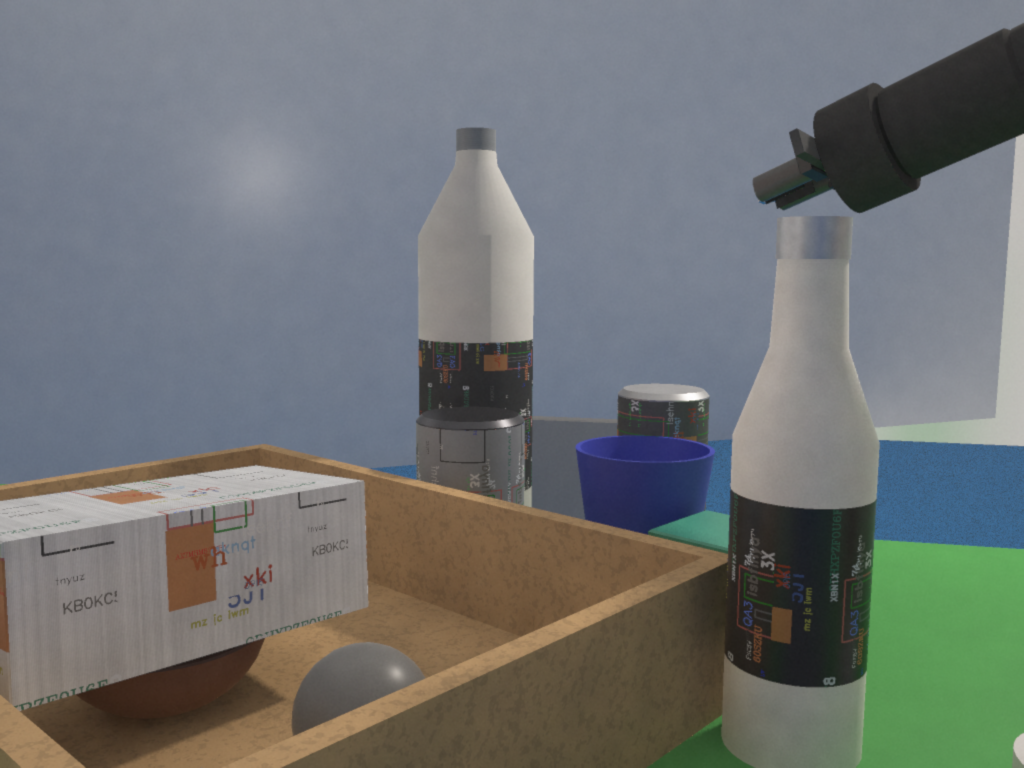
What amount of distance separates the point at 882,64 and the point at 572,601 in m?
5.050

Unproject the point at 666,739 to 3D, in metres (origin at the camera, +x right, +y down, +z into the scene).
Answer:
(0.067, 0.155, 0.401)

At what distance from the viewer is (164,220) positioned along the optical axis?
356.6 cm

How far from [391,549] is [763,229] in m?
4.367

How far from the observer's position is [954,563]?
2.179 ft

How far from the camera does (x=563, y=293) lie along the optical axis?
426.3cm

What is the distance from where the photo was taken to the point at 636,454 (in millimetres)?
642

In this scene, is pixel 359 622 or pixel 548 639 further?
pixel 359 622

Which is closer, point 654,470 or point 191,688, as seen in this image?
point 191,688

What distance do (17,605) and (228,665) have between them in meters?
0.105

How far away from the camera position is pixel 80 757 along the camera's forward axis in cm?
39.1

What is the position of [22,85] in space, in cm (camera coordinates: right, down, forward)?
(-176.5, -107.6, 332.8)

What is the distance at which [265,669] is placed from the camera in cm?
47.7

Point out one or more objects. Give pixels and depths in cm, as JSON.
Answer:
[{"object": "bottle", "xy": [802, 522], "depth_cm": 37.0}]

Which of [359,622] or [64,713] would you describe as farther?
[359,622]

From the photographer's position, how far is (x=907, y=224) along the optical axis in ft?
16.448

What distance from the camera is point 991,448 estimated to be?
4.528m

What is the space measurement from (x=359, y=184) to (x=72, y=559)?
11.912ft
